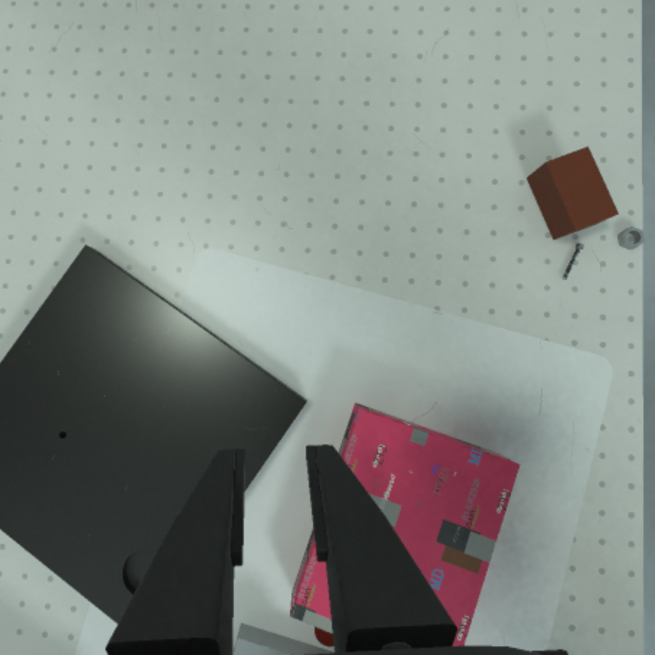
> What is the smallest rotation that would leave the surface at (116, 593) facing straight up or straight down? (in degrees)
0
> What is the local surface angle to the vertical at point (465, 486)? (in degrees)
90
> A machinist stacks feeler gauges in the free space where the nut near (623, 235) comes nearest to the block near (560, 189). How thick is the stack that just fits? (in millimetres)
17
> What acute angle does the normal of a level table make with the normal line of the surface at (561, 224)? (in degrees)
90
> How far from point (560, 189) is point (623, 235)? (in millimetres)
61
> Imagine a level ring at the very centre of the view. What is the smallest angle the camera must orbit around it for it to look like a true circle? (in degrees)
3
